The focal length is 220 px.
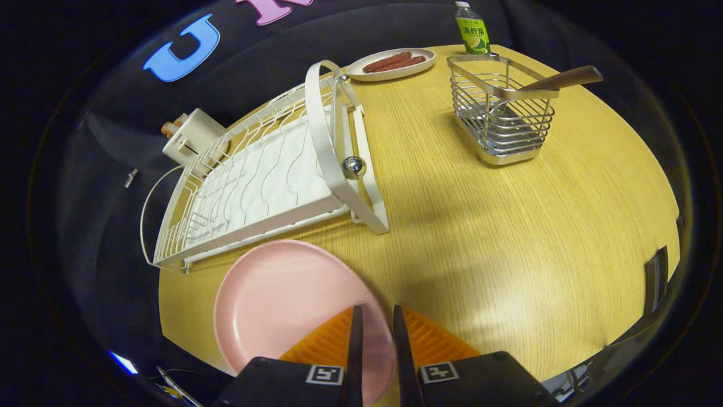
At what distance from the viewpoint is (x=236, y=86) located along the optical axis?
53.3 centimetres

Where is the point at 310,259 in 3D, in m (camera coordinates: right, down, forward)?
(-0.048, 0.058, 0.190)

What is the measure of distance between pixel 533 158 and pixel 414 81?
262mm

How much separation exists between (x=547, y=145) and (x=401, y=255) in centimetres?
21.9

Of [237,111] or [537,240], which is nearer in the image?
[537,240]

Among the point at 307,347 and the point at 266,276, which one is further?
the point at 266,276

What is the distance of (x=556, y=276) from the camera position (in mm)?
107

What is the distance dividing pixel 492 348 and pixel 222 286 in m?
0.270

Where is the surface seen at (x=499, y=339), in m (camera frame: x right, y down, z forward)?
(0.099, 0.110, 0.103)

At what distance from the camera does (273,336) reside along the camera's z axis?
16.5 cm

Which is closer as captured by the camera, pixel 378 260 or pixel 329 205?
pixel 329 205

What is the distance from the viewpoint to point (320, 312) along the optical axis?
16.4 centimetres

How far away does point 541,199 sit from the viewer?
0.148 metres

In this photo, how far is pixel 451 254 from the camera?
0.514ft

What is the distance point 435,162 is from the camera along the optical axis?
215mm

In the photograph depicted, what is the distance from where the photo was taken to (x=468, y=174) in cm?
19.0

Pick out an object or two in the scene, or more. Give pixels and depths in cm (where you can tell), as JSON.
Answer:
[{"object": "pink plate", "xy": [285, 307], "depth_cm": 17.7}, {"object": "cream oval dish", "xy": [390, 65], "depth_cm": 37.6}, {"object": "small white boxy appliance", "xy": [194, 140]}, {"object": "metal wire basket", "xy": [501, 112]}, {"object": "round wooden table", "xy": [510, 241], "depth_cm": 14.1}, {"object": "green-labelled bottle", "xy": [471, 32]}]

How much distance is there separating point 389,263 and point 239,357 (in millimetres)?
211
